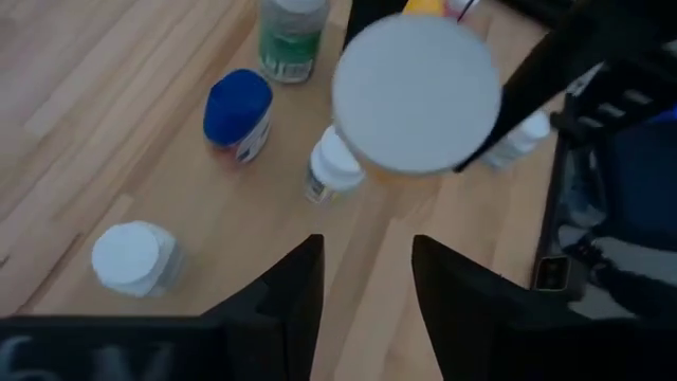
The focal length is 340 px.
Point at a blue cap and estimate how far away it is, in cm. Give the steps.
Location: (240, 94)
Opposite edges: (205, 135), (262, 78)
Span in pixels = sqrt((262 - 205)^2 + (135 - 78)^2) = 81 px
True span: about 6.3 cm
Depth = focal length * true span / span in pixels = 340 * 6.3 / 81 = 26.4 cm
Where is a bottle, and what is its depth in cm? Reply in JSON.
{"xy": [292, 17], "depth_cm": 28.8}
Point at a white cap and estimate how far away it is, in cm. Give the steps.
Location: (417, 89)
Opposite edges: (332, 89), (499, 99)
Span in pixels = sqrt((499 - 332)^2 + (99 - 89)^2) = 167 px
True span: about 4.5 cm
Depth = focal length * true span / span in pixels = 340 * 4.5 / 167 = 9.2 cm
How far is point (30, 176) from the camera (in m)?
0.330
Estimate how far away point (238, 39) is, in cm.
43.0
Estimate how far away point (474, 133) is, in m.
0.091
